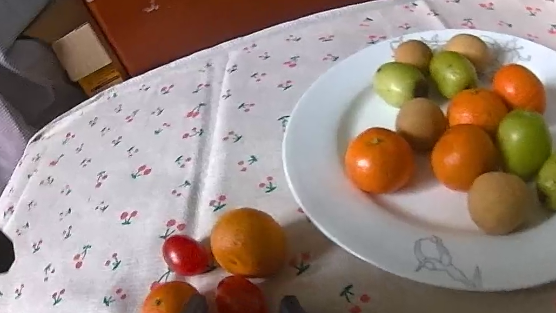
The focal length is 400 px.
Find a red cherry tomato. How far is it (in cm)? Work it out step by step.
Position in the image: (241, 304)
Edges: (218, 311), (263, 296)
Apparent span = sqrt((263 - 218)^2 + (311 - 296)^2) = 47 px
True span ≈ 2.0 cm
Distance from the camera = focal length * true span / apparent span = 400 * 2.0 / 47 = 17.0 cm
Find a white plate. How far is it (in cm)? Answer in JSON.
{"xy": [419, 233], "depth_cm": 16.1}
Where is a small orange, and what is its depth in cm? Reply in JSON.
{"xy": [463, 153], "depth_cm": 15.5}
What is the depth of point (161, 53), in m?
0.383
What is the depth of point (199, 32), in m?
0.365
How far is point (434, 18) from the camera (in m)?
0.281
